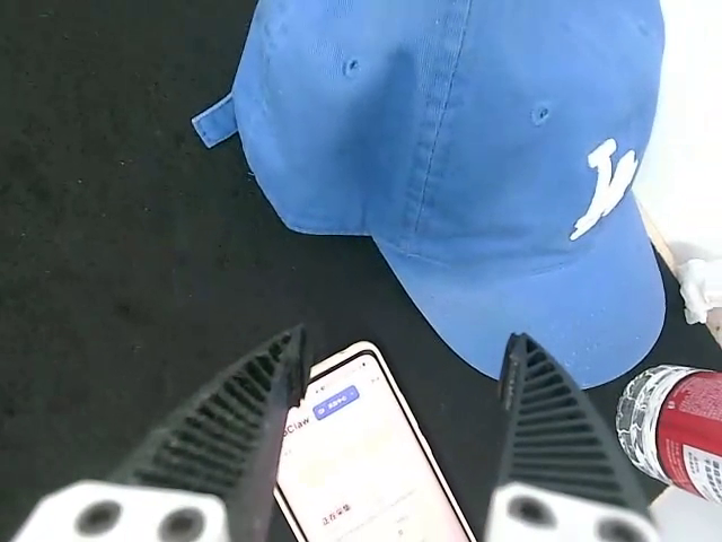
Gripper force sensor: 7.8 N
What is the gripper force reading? 7.8 N
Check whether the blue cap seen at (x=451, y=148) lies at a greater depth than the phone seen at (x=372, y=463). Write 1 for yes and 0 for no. 0
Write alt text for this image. Gripper fingers above a lit phone, near a blue cap and a red can.
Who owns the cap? Can't tell from the photo.
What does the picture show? A blue baseball cap, a phone with its screen on and part of a red and silver can lie on a dark surface, with two black ribbed gripper fingers in front.
